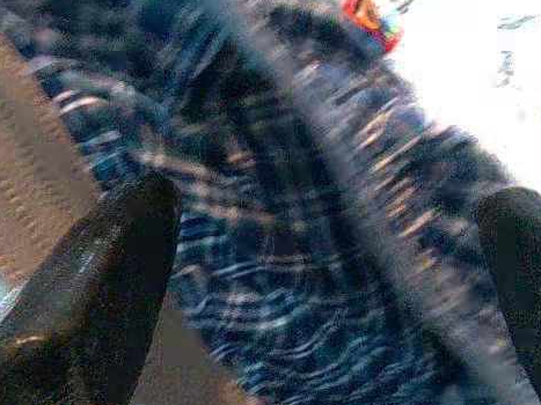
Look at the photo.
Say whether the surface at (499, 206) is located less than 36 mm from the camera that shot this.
no
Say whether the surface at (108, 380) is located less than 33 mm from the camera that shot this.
no
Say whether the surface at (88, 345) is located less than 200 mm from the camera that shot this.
yes
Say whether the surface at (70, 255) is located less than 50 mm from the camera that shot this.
no
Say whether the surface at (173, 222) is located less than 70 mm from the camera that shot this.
no
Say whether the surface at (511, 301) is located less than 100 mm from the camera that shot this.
yes
